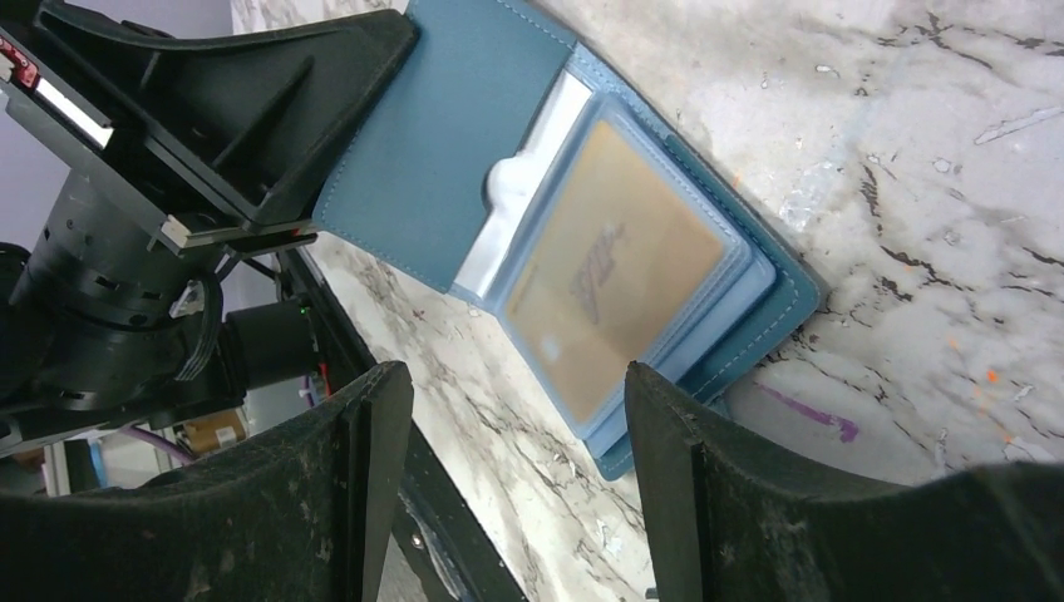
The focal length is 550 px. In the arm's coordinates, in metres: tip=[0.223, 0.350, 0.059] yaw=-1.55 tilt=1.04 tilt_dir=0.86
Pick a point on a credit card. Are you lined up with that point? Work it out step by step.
Credit card: at (615, 269)
Spot straight below the gripper: (617, 342)
Gap right in the image ~ -0.002 m
Gap up in the image ~ 0.024 m
Image right, in the arm's axes = (cos(yaw), sin(yaw)) = (cos(-1.55), sin(-1.55)) = (0.021, -1.000)
Image up, in the arm's axes = (-sin(yaw), cos(yaw)) = (1.000, 0.021)
Move = gap right * image right + gap up * image up = -0.002 * (0.021, -1.000) + 0.024 * (1.000, 0.021) = (0.024, 0.003) m
Target = tip + move = (0.223, 0.350) + (0.024, 0.003) = (0.247, 0.353) m
Distance to move = sqrt(0.024**2 + 0.003**2) = 0.024 m
Lined up (within 0.02 m)? 0.024 >= 0.02, so no
